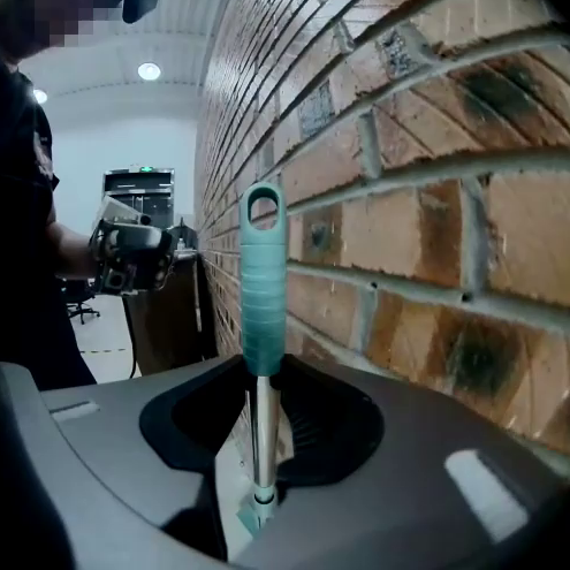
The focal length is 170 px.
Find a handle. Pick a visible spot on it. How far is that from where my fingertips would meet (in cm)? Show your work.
Where the fingertips would meet: pixel (253, 354), depth ~ 10.7 cm
Handle: pixel (263, 248), depth ~ 9.2 cm
Ahead = object depth - fingertip depth = 9.2 - 10.7 = -1.5 cm
Right of the fingertips ~ 0.6 cm
Down from the fingertips ~ -6.6 cm
Distance = sqrt(ahead**2 + right**2 + down**2) = sqrt((-1.5)**2 + 0.6**2 + (-6.6)**2) = 6.8 cm
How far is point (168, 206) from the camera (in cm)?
374.4
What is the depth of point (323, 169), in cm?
12.7
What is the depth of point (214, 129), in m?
0.659
